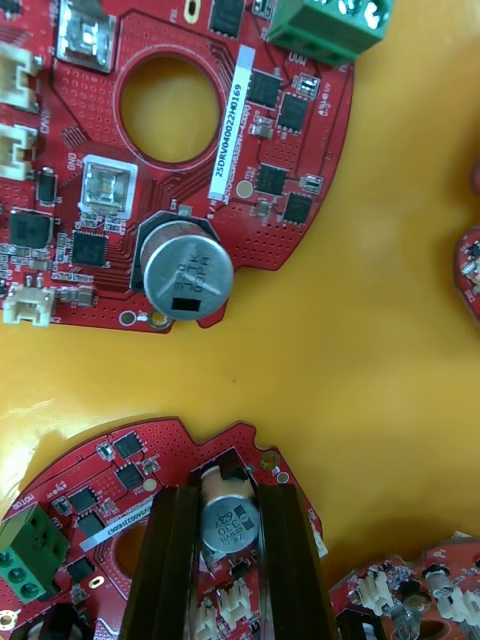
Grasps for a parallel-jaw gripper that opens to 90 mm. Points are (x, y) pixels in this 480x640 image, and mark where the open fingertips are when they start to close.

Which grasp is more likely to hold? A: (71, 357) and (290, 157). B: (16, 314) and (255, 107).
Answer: A

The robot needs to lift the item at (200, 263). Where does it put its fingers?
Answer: [[92, 300], [268, 231]]

